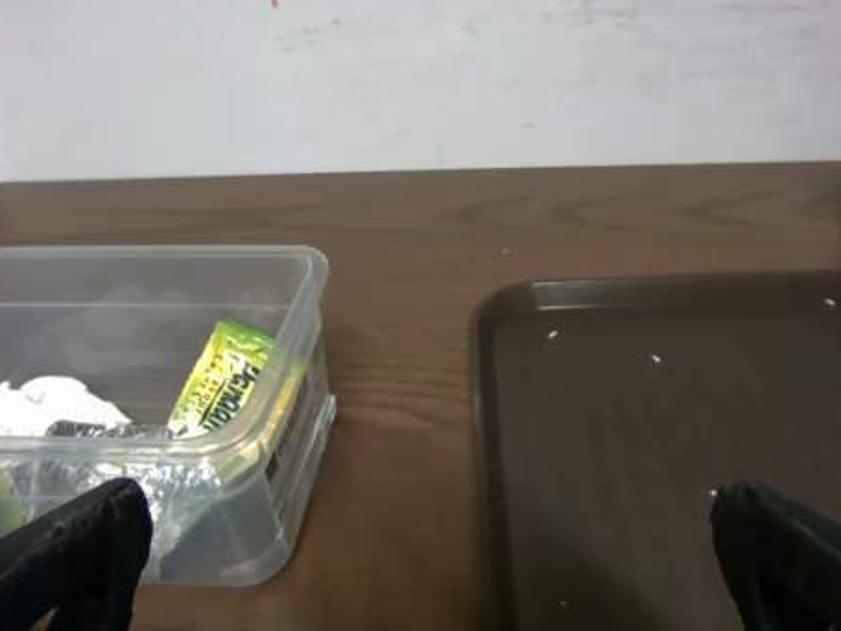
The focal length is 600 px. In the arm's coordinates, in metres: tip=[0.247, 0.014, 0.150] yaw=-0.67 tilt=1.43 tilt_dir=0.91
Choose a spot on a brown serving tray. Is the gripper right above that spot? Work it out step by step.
Brown serving tray: pixel (823, 384)
Where the gripper would land: below the image
Offset right in the image ≈ 0.208 m
Offset up in the image ≈ 0.187 m
Image right, in the arm's axes = (cos(yaw), sin(yaw)) = (cos(-0.67), sin(-0.67)) = (0.784, -0.621)
Image up, in the arm's axes = (-sin(yaw), cos(yaw)) = (0.621, 0.784)
Move = offset right * image right + offset up * image up = 0.208 * (0.784, -0.621) + 0.187 * (0.621, 0.784) = (0.279, 0.017) m
Target = tip + move = (0.247, 0.014) + (0.279, 0.017) = (0.526, 0.031) m
Length of the move = sqrt(0.279^2 + 0.017^2) = 0.280 m
Lined up (within 0.02 m)? 0.280 >= 0.02, so no
